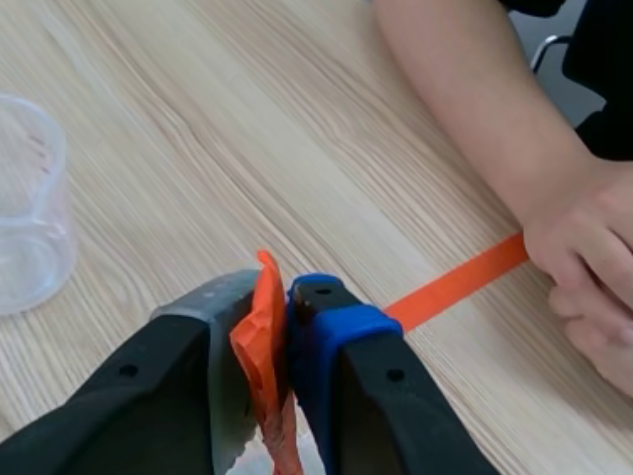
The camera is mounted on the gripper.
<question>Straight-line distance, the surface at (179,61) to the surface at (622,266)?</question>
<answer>Approximately 358 mm.</answer>
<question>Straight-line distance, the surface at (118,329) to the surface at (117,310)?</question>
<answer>Approximately 12 mm.</answer>
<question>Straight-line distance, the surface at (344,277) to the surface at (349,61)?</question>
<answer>Approximately 217 mm.</answer>
